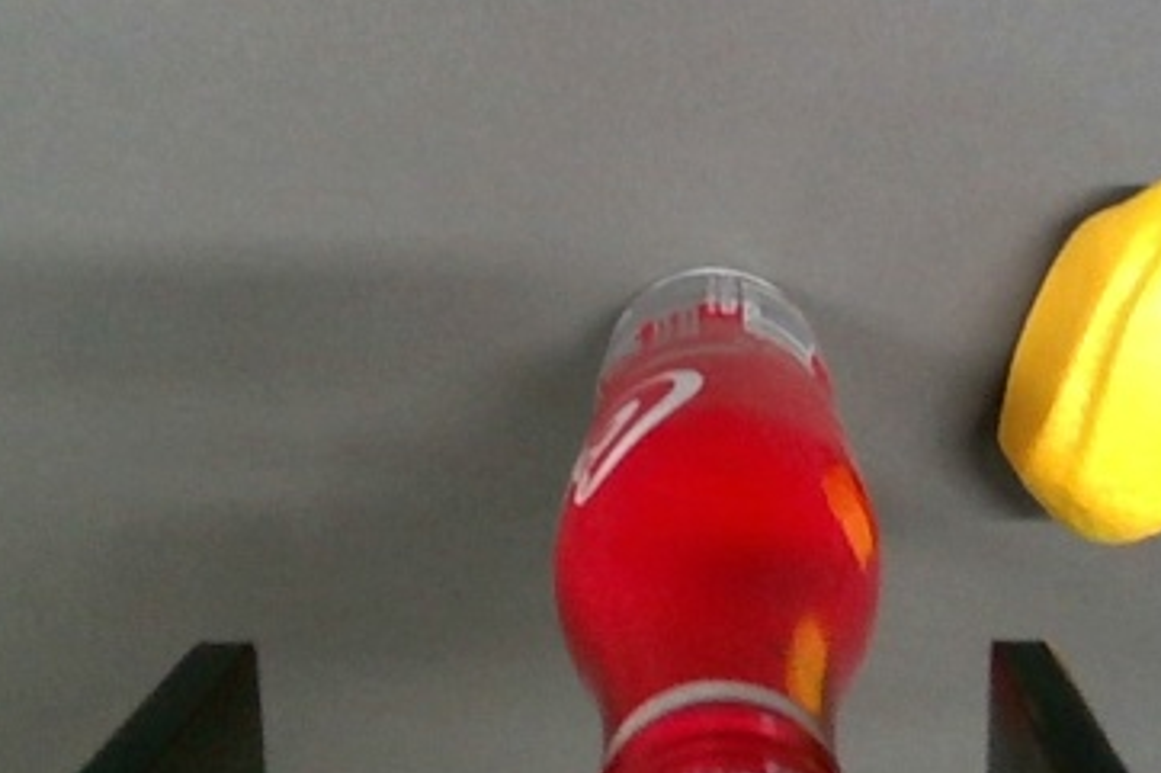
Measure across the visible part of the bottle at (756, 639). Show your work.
True span ~ 4.0 cm
Edge pixels: (569, 639), (867, 639)
Span in the image = 867 - 569 = 298 px
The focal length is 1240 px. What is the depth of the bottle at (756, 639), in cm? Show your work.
Depth = focal length * true span / span in the image = 1240 * 4.0 / 298 = 16.6 cm
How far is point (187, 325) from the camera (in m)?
0.291
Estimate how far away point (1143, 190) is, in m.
0.289
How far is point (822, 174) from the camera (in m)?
0.288
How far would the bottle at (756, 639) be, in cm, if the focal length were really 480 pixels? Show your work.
Depth = focal length * true span / span in the image = 480 * 4.0 / 298 = 6.4 cm
